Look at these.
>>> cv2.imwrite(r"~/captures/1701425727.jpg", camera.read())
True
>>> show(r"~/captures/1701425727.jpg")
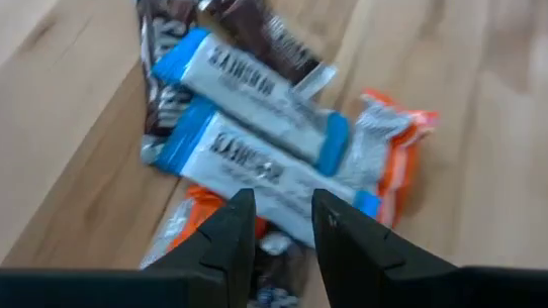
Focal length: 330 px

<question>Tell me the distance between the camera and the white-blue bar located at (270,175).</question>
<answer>13.5 centimetres.</answer>
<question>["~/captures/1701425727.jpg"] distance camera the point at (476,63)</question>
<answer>21.8 centimetres.</answer>
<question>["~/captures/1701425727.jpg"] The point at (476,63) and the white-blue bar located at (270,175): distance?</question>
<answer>17.1 centimetres.</answer>
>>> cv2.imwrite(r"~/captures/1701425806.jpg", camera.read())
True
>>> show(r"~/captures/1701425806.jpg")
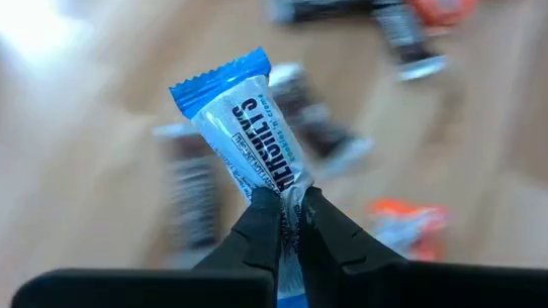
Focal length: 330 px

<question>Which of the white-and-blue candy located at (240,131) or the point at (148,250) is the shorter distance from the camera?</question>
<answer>The white-and-blue candy located at (240,131).</answer>
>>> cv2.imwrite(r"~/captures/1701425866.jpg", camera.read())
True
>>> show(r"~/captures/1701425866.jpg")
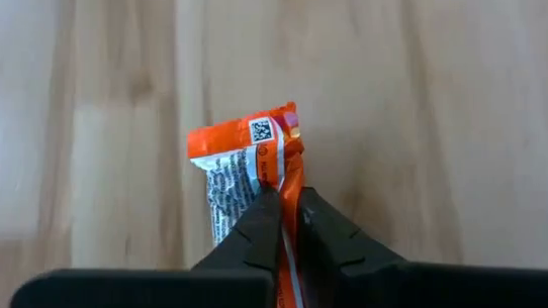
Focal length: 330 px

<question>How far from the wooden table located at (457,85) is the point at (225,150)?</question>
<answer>8.2 centimetres.</answer>
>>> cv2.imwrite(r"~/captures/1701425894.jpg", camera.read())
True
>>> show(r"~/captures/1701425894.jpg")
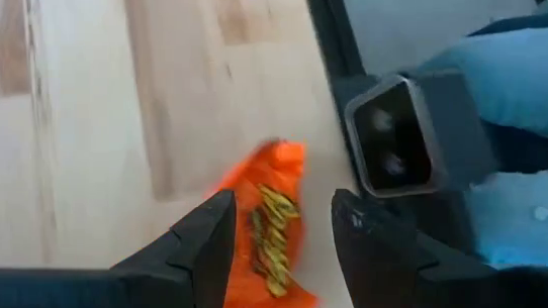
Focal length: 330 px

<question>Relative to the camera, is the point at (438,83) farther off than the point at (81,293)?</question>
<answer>Yes.</answer>
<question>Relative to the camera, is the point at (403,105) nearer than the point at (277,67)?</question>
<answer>Yes.</answer>
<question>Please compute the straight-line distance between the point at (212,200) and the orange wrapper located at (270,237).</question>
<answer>4.6 centimetres.</answer>
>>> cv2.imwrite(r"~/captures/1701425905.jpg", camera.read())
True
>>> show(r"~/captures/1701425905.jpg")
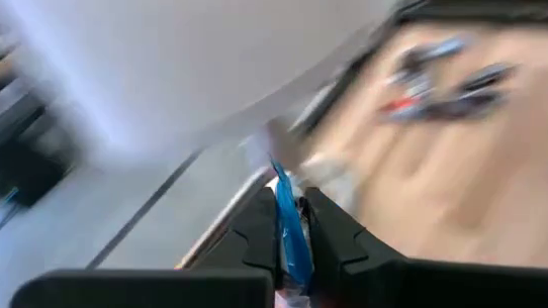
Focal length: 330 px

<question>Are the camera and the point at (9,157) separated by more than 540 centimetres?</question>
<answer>No.</answer>
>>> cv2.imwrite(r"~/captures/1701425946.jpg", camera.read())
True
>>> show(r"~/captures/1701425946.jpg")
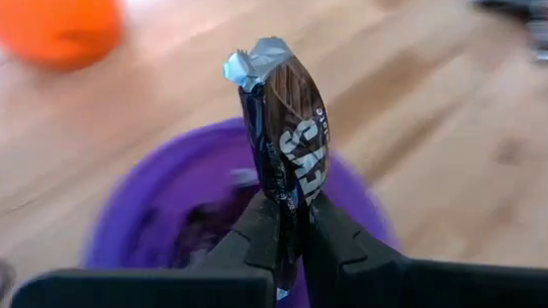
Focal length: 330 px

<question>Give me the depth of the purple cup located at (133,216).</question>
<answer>17.3 centimetres.</answer>
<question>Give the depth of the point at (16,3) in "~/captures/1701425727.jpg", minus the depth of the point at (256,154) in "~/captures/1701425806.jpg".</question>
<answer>3.7 centimetres.</answer>
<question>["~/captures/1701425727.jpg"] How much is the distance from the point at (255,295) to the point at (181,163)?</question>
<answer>5.9 centimetres.</answer>
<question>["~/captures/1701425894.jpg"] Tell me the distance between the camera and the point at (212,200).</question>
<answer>9.3 centimetres.</answer>
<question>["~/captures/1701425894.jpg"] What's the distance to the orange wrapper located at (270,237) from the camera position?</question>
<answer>13.0 centimetres.</answer>
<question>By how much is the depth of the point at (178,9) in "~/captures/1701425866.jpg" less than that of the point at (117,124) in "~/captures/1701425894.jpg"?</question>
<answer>2.1 centimetres.</answer>
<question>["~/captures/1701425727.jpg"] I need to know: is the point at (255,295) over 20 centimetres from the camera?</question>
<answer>No.</answer>
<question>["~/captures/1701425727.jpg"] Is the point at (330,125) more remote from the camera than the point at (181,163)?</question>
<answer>Yes.</answer>
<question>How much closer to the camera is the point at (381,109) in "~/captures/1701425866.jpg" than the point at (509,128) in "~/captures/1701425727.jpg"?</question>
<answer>9.8 centimetres.</answer>
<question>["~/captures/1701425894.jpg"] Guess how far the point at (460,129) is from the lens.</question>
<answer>11.5 centimetres.</answer>
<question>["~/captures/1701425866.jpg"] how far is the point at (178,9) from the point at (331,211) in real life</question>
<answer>9.4 centimetres.</answer>
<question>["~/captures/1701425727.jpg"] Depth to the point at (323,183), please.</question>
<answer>14.4 centimetres.</answer>
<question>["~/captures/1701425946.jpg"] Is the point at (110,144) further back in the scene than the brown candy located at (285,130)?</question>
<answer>Yes.</answer>
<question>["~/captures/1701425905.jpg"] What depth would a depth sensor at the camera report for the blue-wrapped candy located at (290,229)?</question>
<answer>8.9 centimetres.</answer>
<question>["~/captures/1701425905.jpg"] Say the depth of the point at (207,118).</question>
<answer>18.1 centimetres.</answer>
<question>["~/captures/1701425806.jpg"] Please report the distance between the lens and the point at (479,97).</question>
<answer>23.3 centimetres.</answer>
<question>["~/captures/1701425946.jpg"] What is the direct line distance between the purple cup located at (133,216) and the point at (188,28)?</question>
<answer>22.2 centimetres.</answer>
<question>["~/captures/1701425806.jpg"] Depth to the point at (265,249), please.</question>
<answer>6.6 centimetres.</answer>
